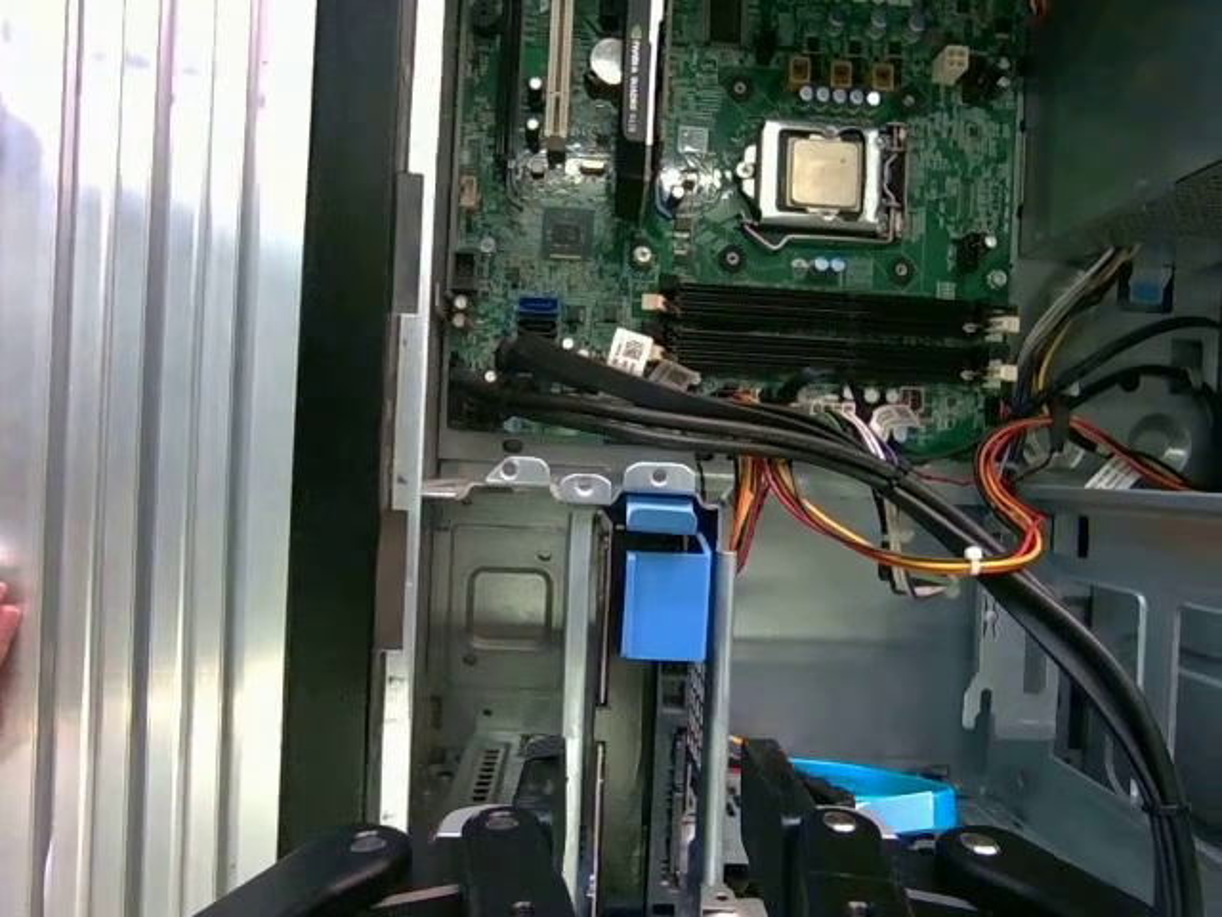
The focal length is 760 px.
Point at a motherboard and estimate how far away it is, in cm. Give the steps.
Position in the image: (718, 195)
Edge pixels: (455, 211), (1011, 227)
Span in the image = sqrt((1011 - 455)^2 + (227 - 211)^2) = 556 px
True span: about 24.5 cm
Distance from the camera = focal length * true span / span in the image = 760 * 24.5 / 556 = 33.5 cm
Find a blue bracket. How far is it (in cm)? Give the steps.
Position in the image: (669, 583)
Edge pixels: (665, 659), (671, 497)
Span in the image = sqrt((671 - 665)^2 + (659 - 497)^2) = 162 px
True span: about 3.9 cm
Distance from the camera = focal length * true span / span in the image = 760 * 3.9 / 162 = 18.3 cm
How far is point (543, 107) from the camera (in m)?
0.318
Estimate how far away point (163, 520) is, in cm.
33.2
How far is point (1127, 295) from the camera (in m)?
0.343
